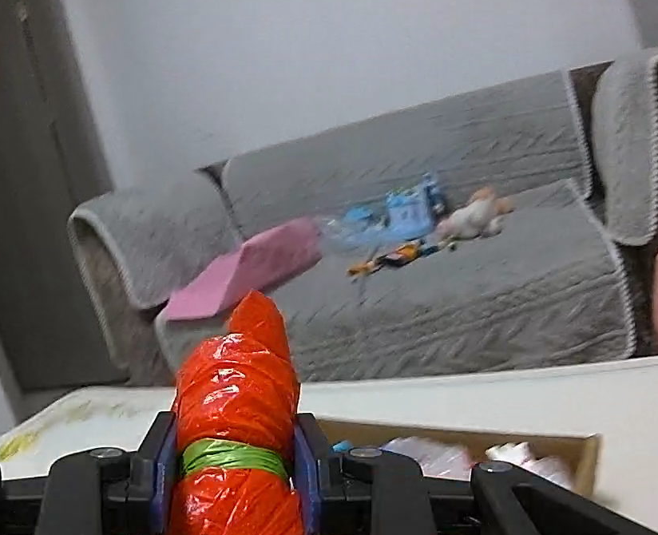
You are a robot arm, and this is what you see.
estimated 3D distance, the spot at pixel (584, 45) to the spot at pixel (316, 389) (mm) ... 1422
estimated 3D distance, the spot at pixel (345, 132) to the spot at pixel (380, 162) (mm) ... 154
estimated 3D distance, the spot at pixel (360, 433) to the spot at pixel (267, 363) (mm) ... 324
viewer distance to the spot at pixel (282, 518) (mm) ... 105
